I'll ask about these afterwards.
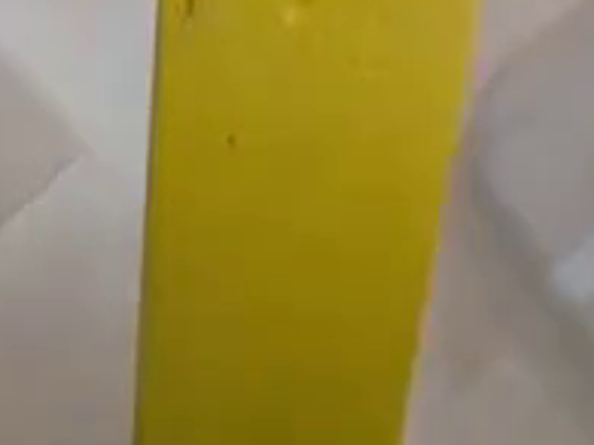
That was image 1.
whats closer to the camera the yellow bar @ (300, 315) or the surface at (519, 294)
Looks like the yellow bar @ (300, 315).
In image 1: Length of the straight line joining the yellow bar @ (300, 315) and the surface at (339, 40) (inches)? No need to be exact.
Looks like 1 inch.
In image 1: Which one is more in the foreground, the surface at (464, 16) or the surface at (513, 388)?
The surface at (464, 16) is in front.
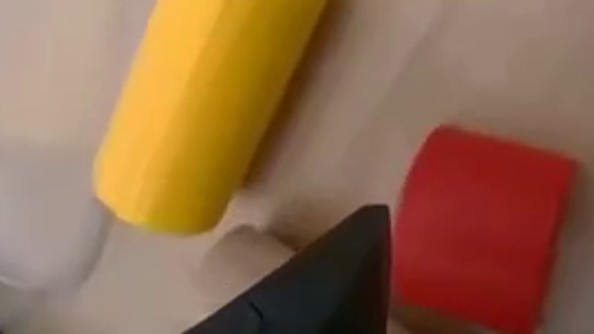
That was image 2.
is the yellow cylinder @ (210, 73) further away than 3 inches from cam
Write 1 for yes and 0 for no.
1
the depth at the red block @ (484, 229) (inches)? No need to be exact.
5 inches.
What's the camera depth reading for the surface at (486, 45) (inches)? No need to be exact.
The depth is 5 inches.
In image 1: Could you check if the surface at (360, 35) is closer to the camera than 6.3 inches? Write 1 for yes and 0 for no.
1
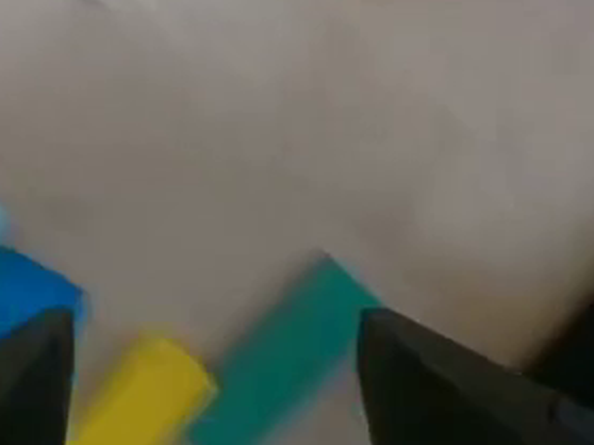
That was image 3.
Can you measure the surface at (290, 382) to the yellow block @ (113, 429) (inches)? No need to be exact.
~2 inches
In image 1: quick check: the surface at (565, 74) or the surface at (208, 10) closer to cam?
The surface at (208, 10) is closer to the camera.
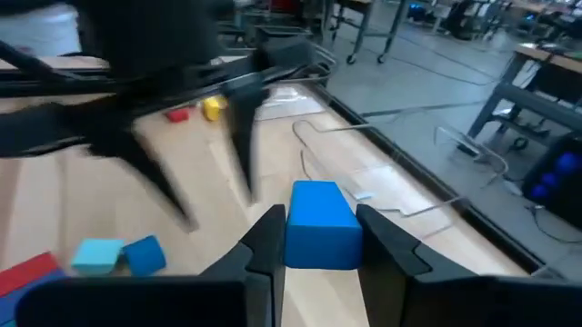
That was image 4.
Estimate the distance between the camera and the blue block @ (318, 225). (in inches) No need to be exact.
About 3 inches from the camera.
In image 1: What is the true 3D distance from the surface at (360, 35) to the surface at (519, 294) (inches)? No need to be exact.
That's roughly 7 inches.
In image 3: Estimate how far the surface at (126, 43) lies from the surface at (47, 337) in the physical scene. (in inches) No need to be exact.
Estimated: 5 inches.
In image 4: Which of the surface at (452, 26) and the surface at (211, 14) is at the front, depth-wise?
The nearer one is the surface at (211, 14).
